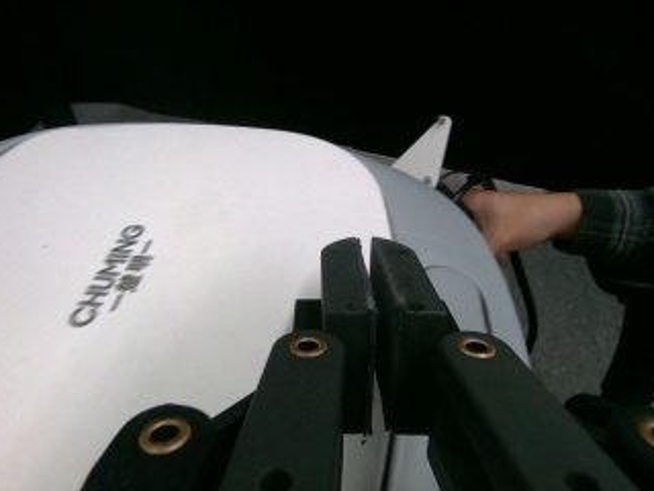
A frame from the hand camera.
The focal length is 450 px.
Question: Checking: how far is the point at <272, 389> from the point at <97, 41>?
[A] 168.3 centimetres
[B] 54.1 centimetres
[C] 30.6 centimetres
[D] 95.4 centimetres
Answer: [A]

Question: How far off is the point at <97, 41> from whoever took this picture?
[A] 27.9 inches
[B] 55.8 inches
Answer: [B]

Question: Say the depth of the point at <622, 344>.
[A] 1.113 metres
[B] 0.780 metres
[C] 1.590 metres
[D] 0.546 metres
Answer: [D]

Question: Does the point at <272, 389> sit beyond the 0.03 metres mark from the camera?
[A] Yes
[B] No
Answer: [A]

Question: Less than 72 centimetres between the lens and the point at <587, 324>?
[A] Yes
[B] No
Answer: [B]

